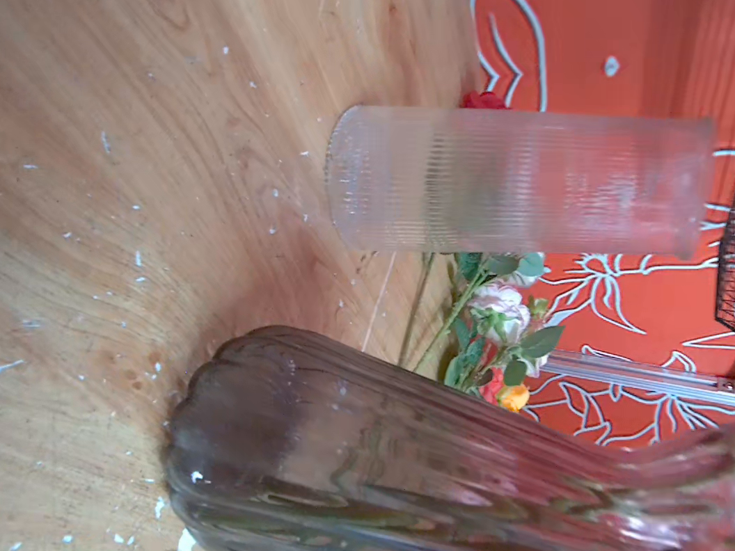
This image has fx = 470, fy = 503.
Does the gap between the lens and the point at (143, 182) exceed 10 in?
No.
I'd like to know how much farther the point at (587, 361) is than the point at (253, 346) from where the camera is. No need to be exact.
About 26 in.
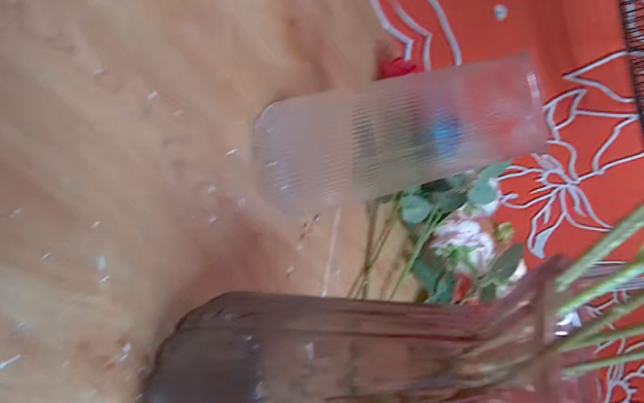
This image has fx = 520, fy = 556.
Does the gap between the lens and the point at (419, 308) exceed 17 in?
No.
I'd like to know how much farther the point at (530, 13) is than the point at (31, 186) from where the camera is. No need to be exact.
About 12 in.
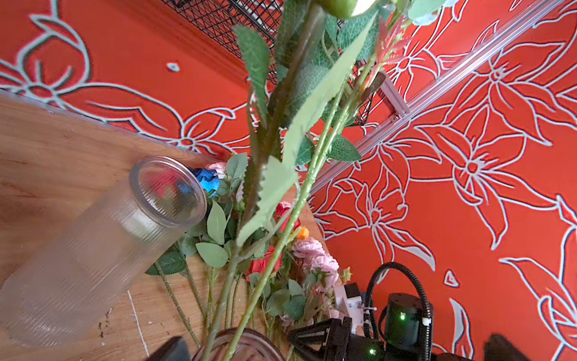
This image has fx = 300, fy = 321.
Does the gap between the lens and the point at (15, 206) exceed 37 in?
No.
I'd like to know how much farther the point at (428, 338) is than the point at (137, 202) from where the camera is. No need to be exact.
About 6 in.
